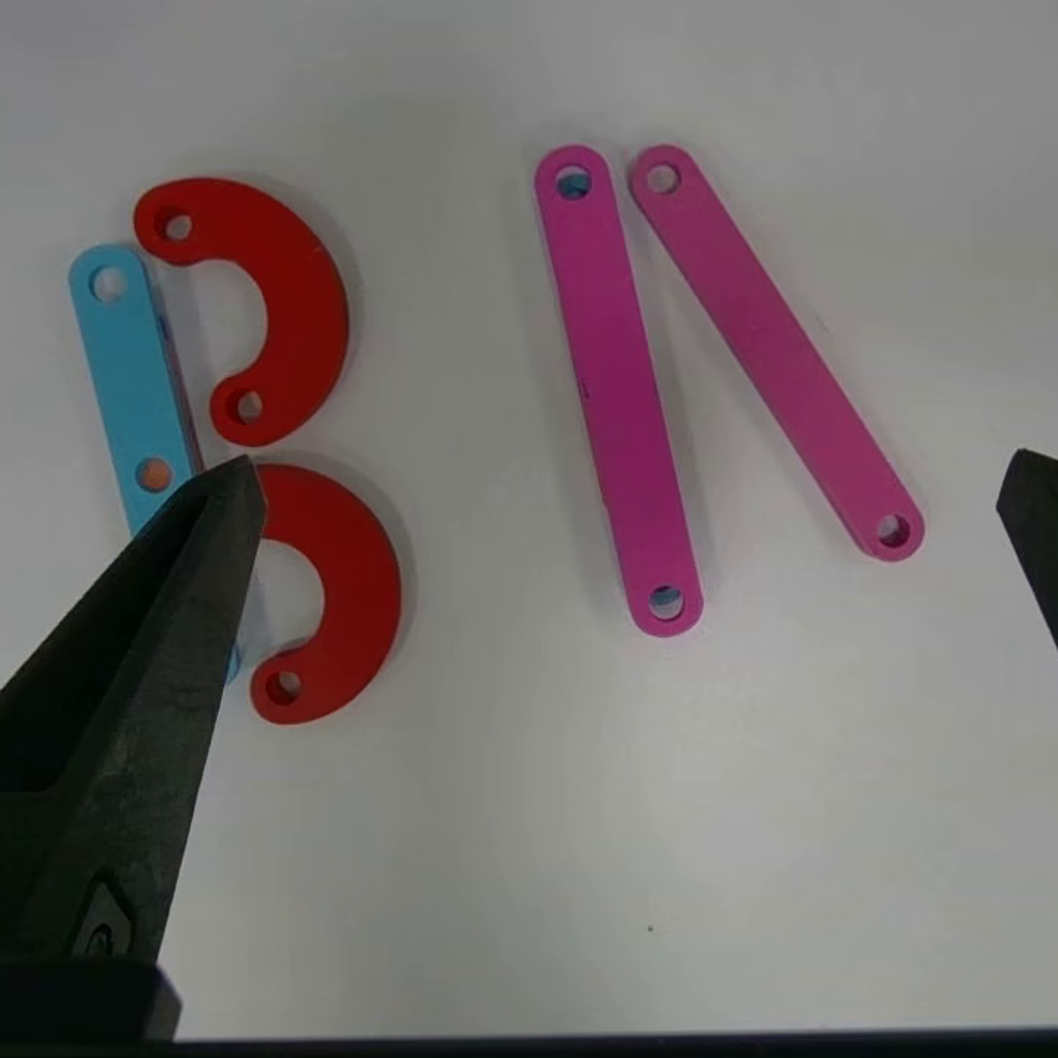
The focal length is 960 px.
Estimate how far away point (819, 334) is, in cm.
26.1
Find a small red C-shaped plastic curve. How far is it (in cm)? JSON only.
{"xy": [304, 683], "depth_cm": 26.1}
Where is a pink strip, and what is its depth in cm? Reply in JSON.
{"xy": [744, 304], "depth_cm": 25.4}
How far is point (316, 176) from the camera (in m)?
0.258
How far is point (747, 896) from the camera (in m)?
0.273
